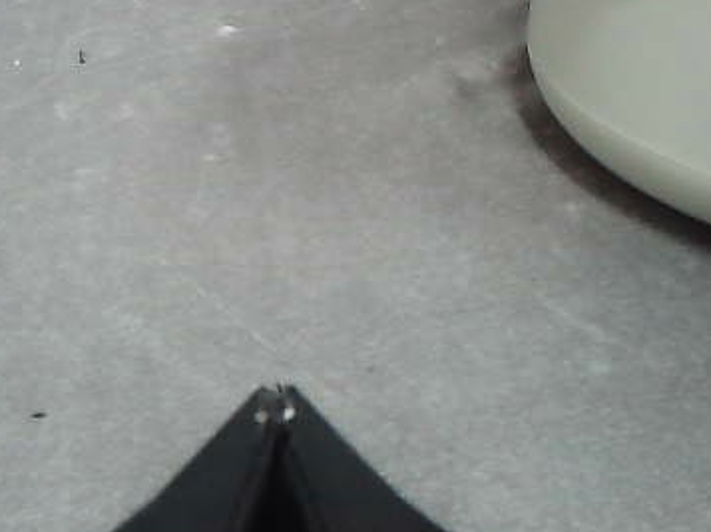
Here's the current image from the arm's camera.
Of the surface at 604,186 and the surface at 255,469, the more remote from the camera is the surface at 604,186.
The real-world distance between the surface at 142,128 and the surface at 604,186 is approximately 19.7 cm.
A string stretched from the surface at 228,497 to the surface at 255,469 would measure 1.0 cm.
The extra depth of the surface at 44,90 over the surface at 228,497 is 33.3 cm.
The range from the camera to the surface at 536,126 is 38.6 cm.
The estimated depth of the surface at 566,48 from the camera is 32.9 cm.
